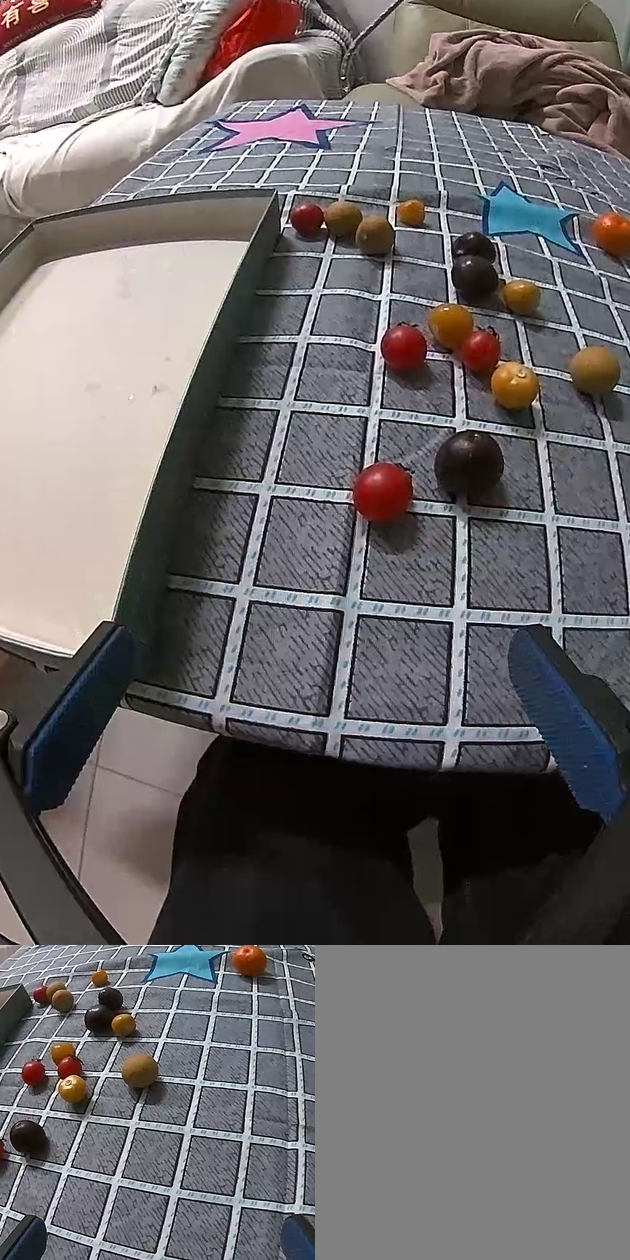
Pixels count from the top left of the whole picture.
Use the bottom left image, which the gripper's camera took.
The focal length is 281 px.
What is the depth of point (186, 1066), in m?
0.219
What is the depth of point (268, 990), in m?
0.253
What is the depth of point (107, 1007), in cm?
25.3
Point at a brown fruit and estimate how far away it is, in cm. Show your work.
Location: (139, 1070)
Edges: (123, 1080), (156, 1063)
Size in the image = √((156 − 123)² + (1080 − 1063)²) = 37 px
Actual size ≈ 2.7 cm
Distance = focal length × actual size / size in the image = 281 × 2.7 / 37 = 20.5 cm
